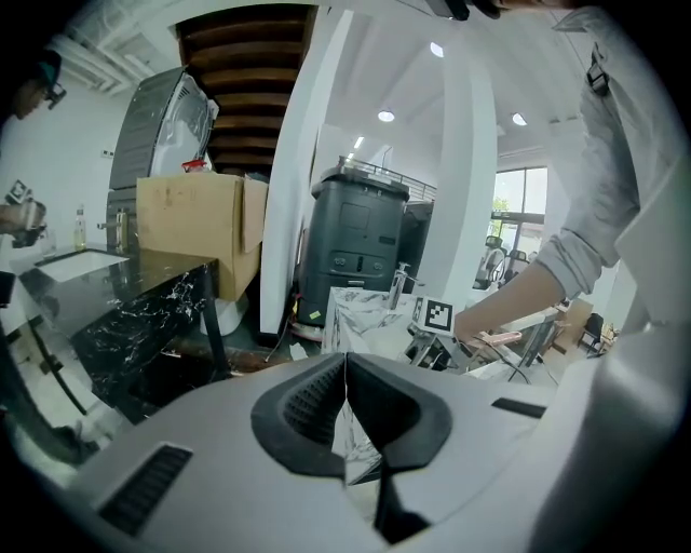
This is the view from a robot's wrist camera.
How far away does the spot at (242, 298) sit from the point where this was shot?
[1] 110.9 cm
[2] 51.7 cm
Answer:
[1]
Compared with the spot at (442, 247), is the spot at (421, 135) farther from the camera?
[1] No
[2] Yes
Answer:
[2]
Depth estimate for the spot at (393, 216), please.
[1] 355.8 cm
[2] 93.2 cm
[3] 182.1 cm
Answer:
[2]
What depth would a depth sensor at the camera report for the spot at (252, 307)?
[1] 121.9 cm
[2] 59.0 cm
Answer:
[1]
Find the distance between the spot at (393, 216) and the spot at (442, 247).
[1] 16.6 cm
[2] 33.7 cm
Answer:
[2]
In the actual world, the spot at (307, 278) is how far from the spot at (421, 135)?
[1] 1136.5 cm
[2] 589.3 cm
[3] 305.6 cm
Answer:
[2]
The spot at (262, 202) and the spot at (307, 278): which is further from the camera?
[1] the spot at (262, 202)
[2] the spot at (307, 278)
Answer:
[2]
